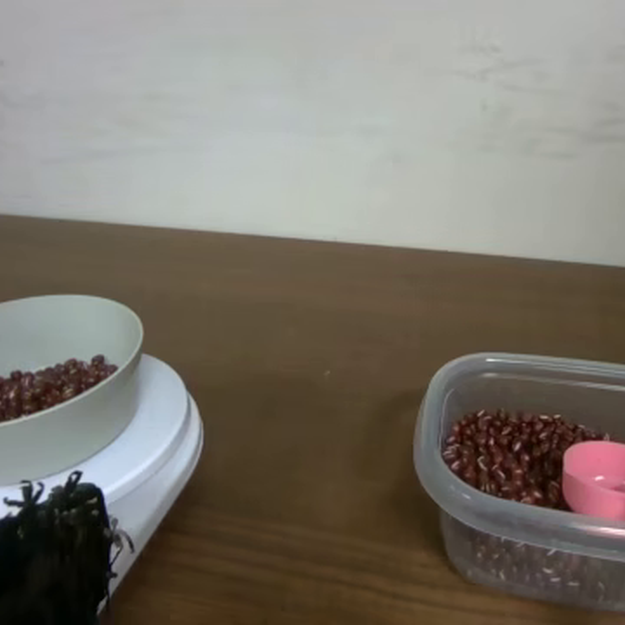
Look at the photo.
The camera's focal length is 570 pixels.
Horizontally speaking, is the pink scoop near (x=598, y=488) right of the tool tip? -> Yes.
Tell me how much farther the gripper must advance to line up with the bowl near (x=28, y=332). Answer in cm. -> 22.3 centimeters.
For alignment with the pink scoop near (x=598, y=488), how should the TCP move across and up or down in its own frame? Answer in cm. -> 8.8 centimeters to the right; 9.4 centimeters down.
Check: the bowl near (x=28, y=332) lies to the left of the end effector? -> Yes.
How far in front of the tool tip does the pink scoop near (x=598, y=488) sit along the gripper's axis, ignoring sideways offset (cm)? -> 11.2 centimeters.
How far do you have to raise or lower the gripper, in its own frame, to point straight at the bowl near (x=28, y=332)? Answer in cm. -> 7.7 centimeters down.
